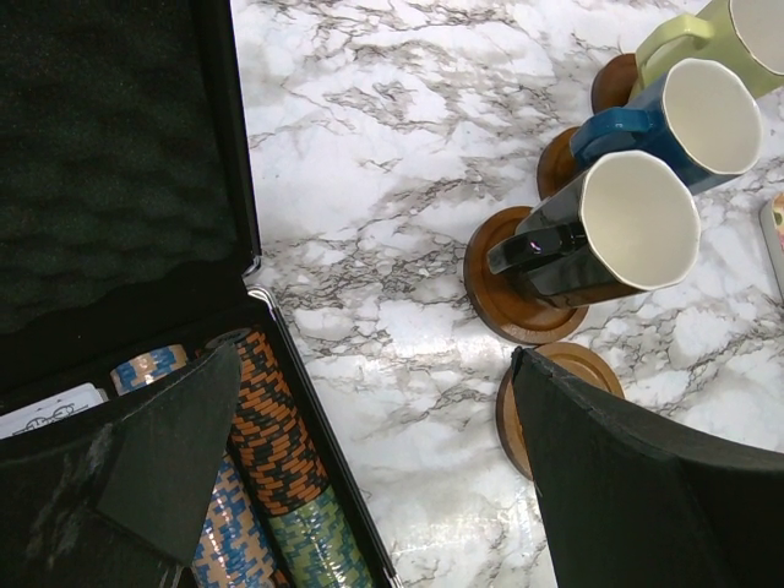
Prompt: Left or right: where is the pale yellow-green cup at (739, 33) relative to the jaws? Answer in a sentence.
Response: To grasp the pale yellow-green cup at (739, 33), the jaws have to slide right.

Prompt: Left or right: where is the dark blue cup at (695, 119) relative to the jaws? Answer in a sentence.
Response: To grasp the dark blue cup at (695, 119), the jaws have to slide right.

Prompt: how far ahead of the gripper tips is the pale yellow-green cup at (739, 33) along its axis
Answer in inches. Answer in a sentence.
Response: Measured along the approach axis, the fingertips are short of the pale yellow-green cup at (739, 33) by 10.8 in.

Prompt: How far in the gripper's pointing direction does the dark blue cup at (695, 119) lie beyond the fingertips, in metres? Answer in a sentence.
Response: The remaining forward travel before the fingers are even with the dark blue cup at (695, 119) is 0.209 m.

